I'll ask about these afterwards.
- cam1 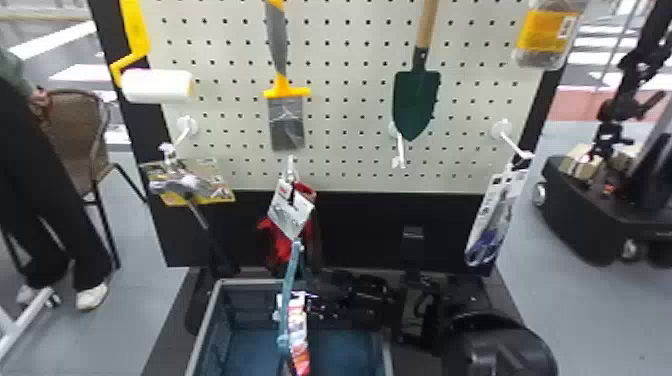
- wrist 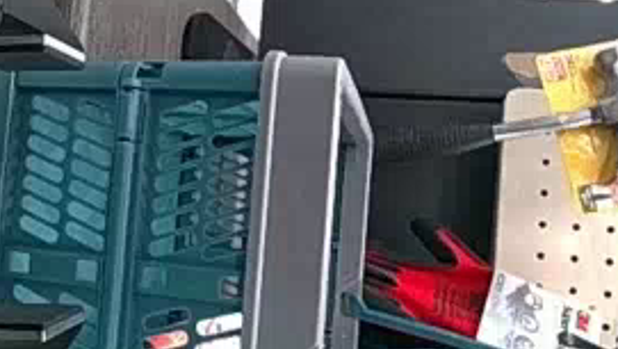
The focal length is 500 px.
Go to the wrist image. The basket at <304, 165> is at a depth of 0.201m.
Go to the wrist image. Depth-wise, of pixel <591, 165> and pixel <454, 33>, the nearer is pixel <591, 165>.
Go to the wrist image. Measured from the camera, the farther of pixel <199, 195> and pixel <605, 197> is pixel <605, 197>.
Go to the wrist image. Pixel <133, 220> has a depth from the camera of 0.244m.
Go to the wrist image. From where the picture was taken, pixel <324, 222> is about 0.197m away.
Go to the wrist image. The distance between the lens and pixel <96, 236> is 0.255m.
